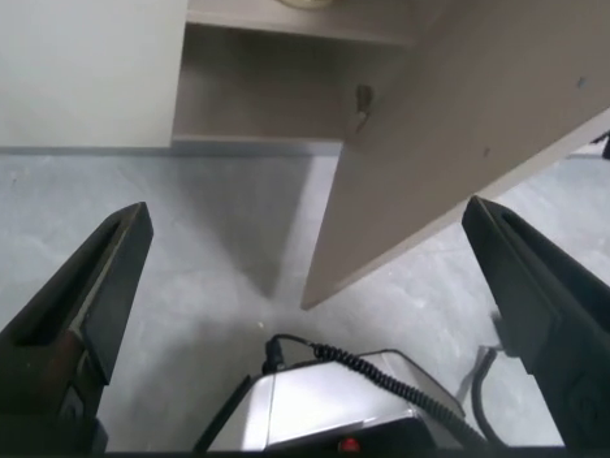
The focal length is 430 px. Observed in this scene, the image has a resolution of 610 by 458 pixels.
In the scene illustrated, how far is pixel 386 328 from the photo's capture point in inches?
36.24

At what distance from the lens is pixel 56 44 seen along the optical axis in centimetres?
51.9

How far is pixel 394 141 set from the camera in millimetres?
637

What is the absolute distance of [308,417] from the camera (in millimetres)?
559

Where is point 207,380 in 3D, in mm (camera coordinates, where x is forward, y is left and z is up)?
(756, 178, -276)

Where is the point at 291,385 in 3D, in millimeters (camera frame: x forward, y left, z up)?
(571, 18, -212)

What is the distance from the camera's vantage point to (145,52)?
1.857 feet

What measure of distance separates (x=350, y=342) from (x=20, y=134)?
714 millimetres

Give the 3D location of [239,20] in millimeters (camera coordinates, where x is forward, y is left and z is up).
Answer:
(567, 89, 282)

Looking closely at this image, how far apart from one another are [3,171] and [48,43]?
35.3 centimetres

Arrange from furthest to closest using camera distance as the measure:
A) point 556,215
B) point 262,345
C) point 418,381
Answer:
1. point 556,215
2. point 262,345
3. point 418,381

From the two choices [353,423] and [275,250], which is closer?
[353,423]

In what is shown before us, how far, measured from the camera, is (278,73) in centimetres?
90.0

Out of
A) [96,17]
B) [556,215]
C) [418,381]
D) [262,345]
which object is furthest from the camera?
[556,215]

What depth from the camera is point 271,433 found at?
1.762ft

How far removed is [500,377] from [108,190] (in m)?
0.942

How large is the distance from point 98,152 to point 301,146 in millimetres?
433

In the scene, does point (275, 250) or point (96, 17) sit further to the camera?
point (275, 250)

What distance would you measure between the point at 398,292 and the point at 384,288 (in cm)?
3.8

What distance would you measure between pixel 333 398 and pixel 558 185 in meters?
1.099

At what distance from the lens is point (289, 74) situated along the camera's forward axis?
90.9cm

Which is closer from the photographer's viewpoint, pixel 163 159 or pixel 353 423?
pixel 353 423

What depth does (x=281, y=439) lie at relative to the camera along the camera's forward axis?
1.761ft
